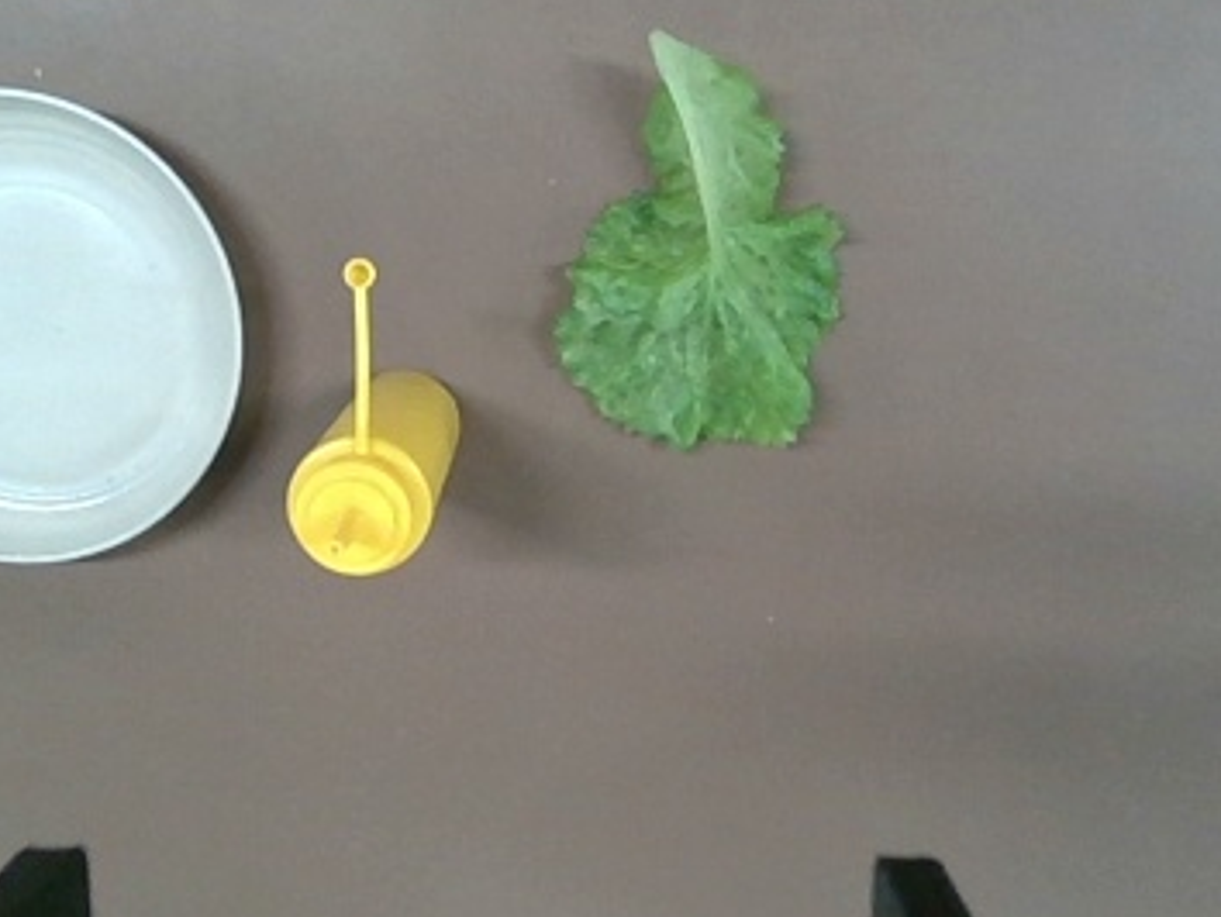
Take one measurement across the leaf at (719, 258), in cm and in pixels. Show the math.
Physical size ~ 13.8 cm
Opposite edges: (656, 436), (769, 121)
Apparent size = sqrt((769 - 656)**2 + (436 - 121)**2) = 335 px
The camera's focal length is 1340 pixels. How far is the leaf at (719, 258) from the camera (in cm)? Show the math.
Distance from the camera = focal length * physical size / apparent size = 1340 * 13.8 / 335 = 55.2 cm
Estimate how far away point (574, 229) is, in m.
0.563
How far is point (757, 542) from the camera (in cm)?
58.5
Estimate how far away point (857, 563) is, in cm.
58.5
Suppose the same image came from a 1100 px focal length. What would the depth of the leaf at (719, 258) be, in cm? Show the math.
Distance from the camera = focal length * physical size / apparent size = 1100 * 13.8 / 335 = 45.3 cm
